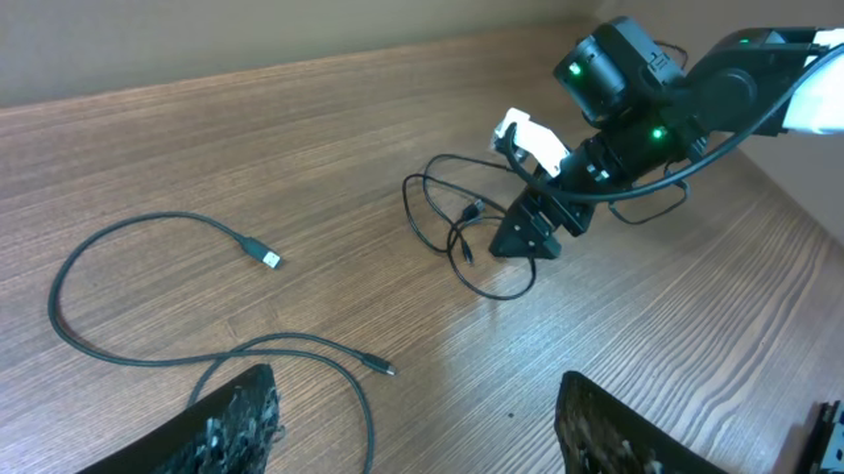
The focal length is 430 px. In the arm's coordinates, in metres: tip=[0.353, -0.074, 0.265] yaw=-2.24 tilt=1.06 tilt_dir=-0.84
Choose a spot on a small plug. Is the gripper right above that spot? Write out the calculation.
Small plug: at (265, 254)
Going straight down, the gripper lands: below the picture
Error right in the picture ≈ -0.068 m
Error up in the picture ≈ 0.177 m
Picture right, in the arm's axes = (cos(yaw), sin(yaw)) = (cos(-2.24), sin(-2.24)) = (-0.620, -0.784)
Picture up, in the arm's axes = (-sin(yaw), cos(yaw)) = (0.784, -0.620)
Move = error right × picture right + error up × picture up = -0.068 × (-0.620, -0.784) + 0.177 × (0.784, -0.620) = (0.181, -0.056) m
Target = tip + move = (0.353, -0.074) + (0.181, -0.056) = (0.534, -0.130) m
Length of the move = √(0.181² + (-0.056)²) = 0.189 m
Lined up (within 0.02 m)? 0.189 ≥ 0.02, so no
